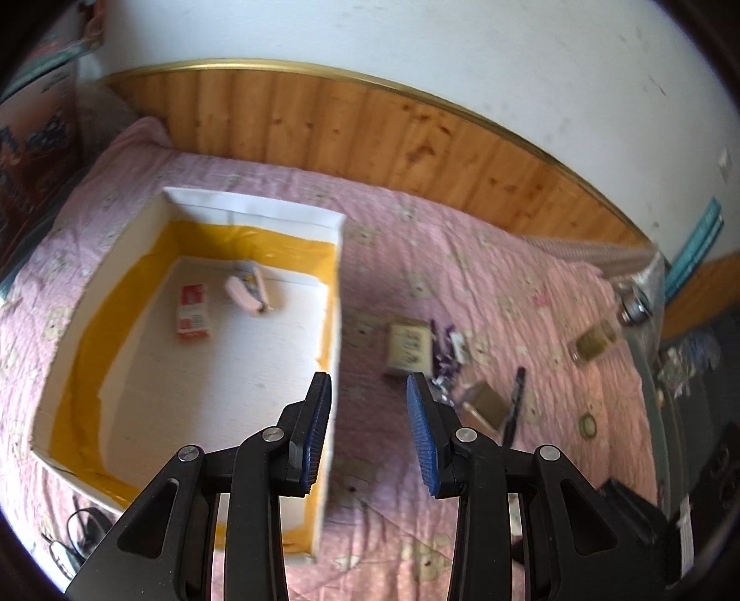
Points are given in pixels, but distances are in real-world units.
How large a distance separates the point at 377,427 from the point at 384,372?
0.068 metres

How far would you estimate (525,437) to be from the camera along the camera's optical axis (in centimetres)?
31.7

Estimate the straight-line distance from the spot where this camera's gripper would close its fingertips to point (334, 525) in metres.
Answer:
0.194

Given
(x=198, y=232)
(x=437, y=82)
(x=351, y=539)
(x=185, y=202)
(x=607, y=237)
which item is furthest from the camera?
(x=607, y=237)

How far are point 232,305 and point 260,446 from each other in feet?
0.942

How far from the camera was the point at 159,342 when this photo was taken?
264 mm

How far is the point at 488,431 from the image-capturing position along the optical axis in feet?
0.895

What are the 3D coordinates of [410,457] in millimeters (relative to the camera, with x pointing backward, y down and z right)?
(-273, 162, 47)

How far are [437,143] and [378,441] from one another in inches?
20.87

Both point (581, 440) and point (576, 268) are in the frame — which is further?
point (576, 268)

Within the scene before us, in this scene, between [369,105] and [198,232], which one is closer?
[198,232]

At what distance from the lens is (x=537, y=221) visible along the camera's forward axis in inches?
23.50

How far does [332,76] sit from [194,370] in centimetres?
52.1

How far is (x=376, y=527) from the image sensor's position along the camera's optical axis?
0.219m

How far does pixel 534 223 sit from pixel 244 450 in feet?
2.446

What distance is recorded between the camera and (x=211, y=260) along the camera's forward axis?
13.22 inches

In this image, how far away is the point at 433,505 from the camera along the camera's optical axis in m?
0.244

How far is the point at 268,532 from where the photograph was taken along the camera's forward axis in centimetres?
4.3

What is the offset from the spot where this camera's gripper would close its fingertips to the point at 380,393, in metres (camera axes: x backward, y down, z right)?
(-0.181, 0.063, 0.016)

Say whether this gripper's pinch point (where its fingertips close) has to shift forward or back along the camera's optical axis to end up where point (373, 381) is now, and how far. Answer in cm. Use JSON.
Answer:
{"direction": "forward", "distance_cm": 18.8}

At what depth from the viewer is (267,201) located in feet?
0.895

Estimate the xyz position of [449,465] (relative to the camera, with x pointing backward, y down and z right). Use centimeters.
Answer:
(-6.9, 4.5, 2.3)

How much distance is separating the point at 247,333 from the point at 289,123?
1.419 feet

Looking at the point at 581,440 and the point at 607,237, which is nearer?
the point at 581,440

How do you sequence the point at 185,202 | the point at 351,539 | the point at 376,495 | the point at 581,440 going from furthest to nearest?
the point at 581,440
the point at 185,202
the point at 376,495
the point at 351,539

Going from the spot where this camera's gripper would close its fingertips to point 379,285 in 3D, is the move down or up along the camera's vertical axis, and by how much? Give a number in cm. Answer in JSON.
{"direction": "up", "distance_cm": 6.5}

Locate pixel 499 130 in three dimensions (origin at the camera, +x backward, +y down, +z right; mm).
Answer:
(-446, -353, 267)
